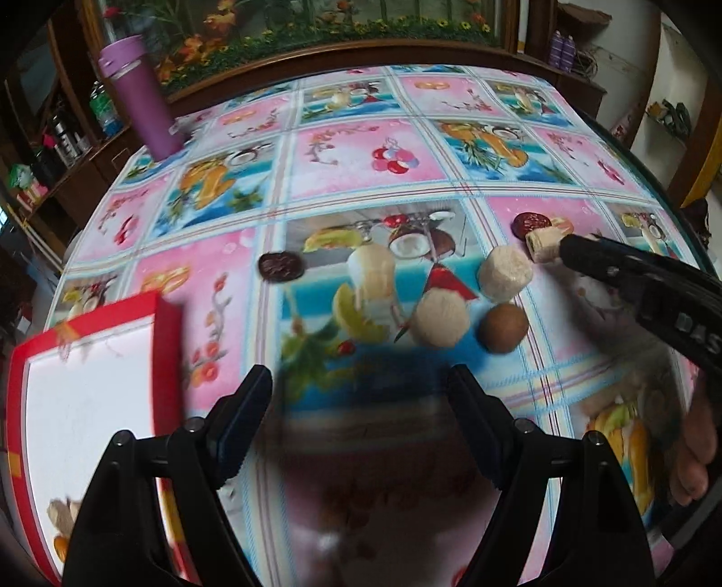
So how far away from us is pixel x=458, y=525 in this picture? [millimetres]

Depth: 86 mm.

In this picture, how far from the camera is the brown round fruit @ x=503, y=328? [millimetres]

About 113 mm from the camera.

Of pixel x=579, y=325 and the dark red date @ x=533, y=224, which lies nearer to the camera?

Closer: pixel x=579, y=325

Depth check: which is nearer the camera, pixel x=487, y=272 or pixel x=269, y=209?

Closer: pixel x=487, y=272

How far away from the viewer does pixel x=173, y=331 sit? [millimetres]

Looks like 139 mm.

